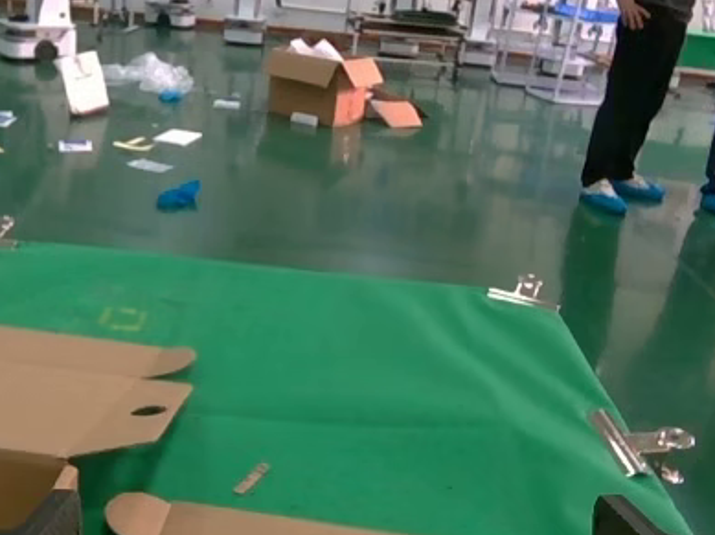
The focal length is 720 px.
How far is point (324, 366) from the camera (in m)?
0.62
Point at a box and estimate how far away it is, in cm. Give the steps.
Position in the image: (317, 87)
Edges: (269, 83), (366, 94)
Apparent size = sqrt((366 - 269)**2 + (94 - 83)**2) = 98 px
True size ~ 60.5 cm
Distance = focal length * true size / apparent size = 720 * 60.5 / 98 = 444.5 cm
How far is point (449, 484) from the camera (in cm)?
49.9
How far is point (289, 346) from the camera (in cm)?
65.3
